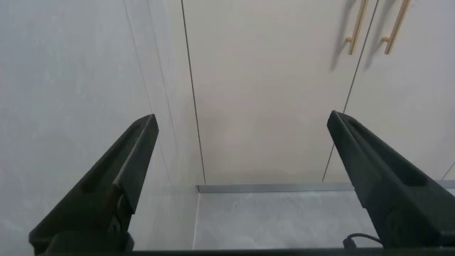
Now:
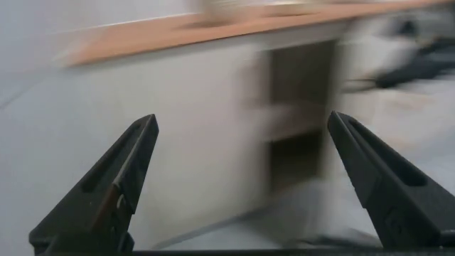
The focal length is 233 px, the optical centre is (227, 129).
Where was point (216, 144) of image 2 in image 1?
[286, 90]
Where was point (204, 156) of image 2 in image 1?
[268, 102]
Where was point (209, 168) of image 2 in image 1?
[270, 119]
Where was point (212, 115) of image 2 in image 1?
[292, 49]
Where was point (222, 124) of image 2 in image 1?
[301, 64]
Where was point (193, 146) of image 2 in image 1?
[259, 84]
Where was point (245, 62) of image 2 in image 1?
out of view
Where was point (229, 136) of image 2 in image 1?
[305, 83]
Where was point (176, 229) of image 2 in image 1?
[218, 179]
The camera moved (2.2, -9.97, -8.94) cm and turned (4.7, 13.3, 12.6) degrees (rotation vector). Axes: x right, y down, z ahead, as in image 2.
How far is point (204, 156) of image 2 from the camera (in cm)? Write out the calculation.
Same point in image 1: (268, 102)
Lens distortion: small
With the camera's turn undone = (268, 102) rotated by (-4.7, -13.3, -12.6) degrees = (209, 119)
Disparity in y = 119 - 156 = -37 px
Pixels from centre = 119 - 129 = -10 px
Depth = (focal length * move down - pixels from centre * move ahead) / disparity = (233 * (-9.97) - (-10) * (-8.94)) / (-37) = (-2323.01 - 89.4) / (-37) = -2412.41 / (-37) = 65.2 cm
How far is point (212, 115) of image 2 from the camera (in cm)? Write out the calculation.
Same point in image 1: (292, 49)
Lens distortion: small
With the camera's turn undone = (292, 49) rotated by (-4.7, -13.3, -12.6) degrees = (220, 66)
Disparity in y = 66 - 115 = -49 px
Pixels from centre = 66 - 129 = -63 px
Depth = (focal length * move down - pixels from centre * move ahead) / disparity = (233 * (-9.97) - (-63) * (-8.94)) / (-49) = (-2323.01 - 563.22) / (-49) = -2886.23 / (-49) = 58.9 cm
